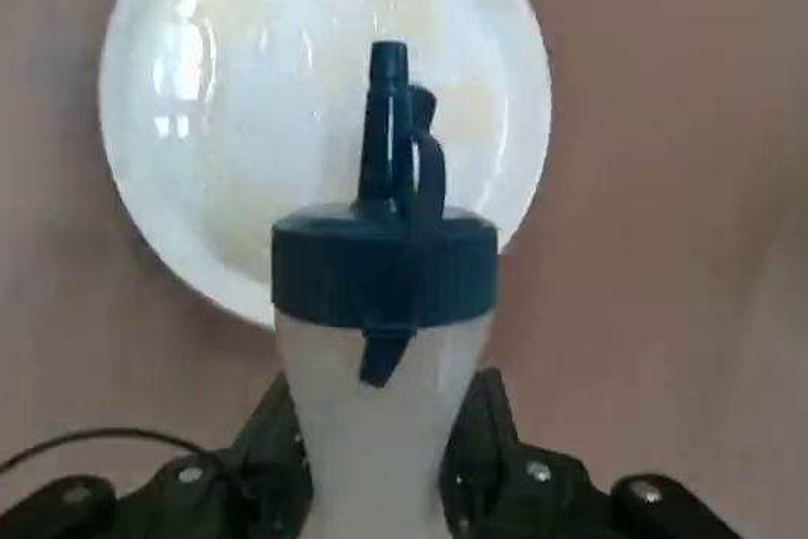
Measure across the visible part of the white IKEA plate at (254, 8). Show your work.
Real size ≈ 18.0 cm
Opposite edges: (105, 153), (529, 8)
Apparent size = sqrt((529 - 105)^2 + (153 - 8)^2) = 448 px
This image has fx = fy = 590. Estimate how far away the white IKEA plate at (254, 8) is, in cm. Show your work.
Distance = focal length * real size / apparent size = 590 * 18.0 / 448 = 23.7 cm
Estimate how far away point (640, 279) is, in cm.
33.4
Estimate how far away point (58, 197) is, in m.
0.221
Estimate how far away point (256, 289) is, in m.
0.243
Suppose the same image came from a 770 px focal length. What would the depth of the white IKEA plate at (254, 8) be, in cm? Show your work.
Distance = focal length * real size / apparent size = 770 * 18.0 / 448 = 30.9 cm
